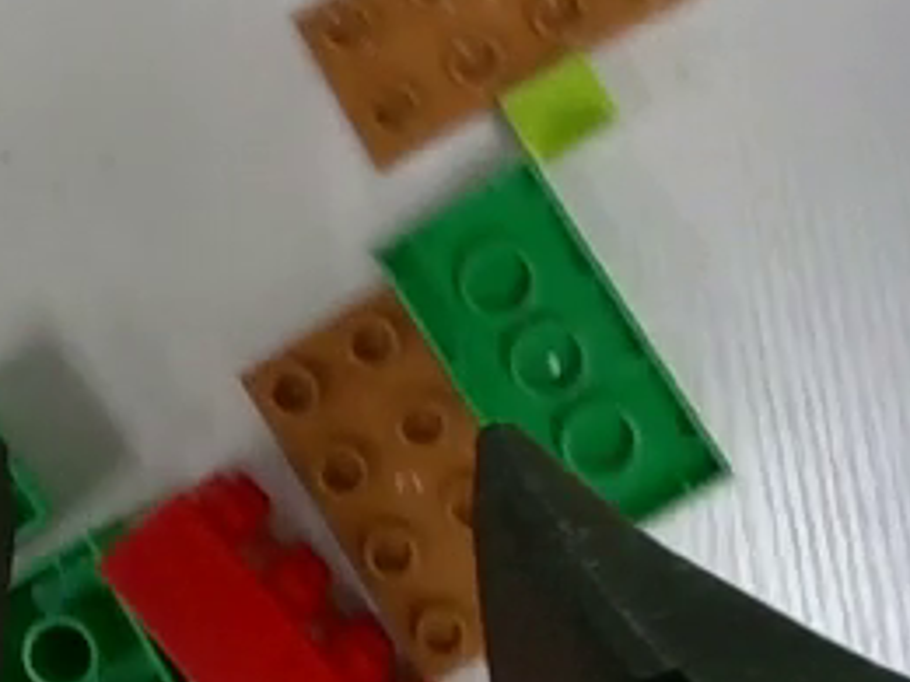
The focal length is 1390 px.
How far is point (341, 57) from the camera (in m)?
0.238
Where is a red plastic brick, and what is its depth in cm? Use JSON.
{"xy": [302, 676], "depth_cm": 21.8}
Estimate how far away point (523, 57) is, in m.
0.236
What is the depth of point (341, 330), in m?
0.239
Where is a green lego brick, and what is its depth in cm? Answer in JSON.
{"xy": [498, 278], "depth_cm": 23.6}
